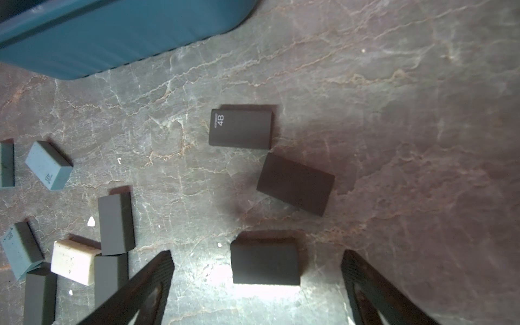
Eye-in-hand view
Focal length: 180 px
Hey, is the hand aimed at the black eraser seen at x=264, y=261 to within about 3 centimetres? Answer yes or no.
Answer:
yes
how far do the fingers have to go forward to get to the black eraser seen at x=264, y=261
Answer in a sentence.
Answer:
For the fingertips to be even with the black eraser seen at x=264, y=261, the arm must advance 0.015 metres.
